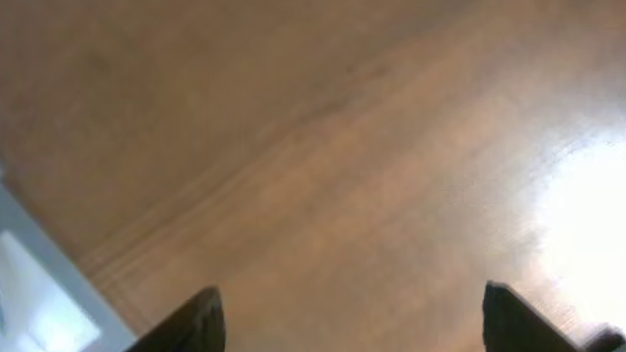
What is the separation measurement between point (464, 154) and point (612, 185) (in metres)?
0.134

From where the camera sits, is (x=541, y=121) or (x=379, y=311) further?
(x=379, y=311)

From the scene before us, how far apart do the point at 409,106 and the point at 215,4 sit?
0.185 meters

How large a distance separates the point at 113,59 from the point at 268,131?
0.145m

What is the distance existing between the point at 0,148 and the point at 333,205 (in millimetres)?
293

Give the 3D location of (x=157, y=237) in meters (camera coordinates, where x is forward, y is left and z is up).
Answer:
(0.418, 0.135, -0.053)

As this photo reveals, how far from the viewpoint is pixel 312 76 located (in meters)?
0.389

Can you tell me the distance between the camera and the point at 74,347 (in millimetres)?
435

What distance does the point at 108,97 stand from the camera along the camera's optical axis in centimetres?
40.3

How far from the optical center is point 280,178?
404mm

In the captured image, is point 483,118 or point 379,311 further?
point 379,311

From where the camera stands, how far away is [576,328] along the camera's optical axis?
16.11 inches

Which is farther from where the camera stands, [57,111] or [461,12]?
[57,111]

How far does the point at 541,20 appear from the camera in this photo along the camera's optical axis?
37.1cm

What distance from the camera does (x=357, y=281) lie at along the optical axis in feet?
1.357

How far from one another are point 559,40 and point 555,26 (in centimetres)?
1.3

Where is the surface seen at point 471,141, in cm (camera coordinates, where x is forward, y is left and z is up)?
(38.9, -13.7, 2.9)

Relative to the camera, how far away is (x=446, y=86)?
0.384 metres

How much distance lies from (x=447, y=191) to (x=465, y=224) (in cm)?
3.4

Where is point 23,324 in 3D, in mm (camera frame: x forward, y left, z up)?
(433, 255, -130)

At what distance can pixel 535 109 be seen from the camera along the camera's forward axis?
0.382 metres
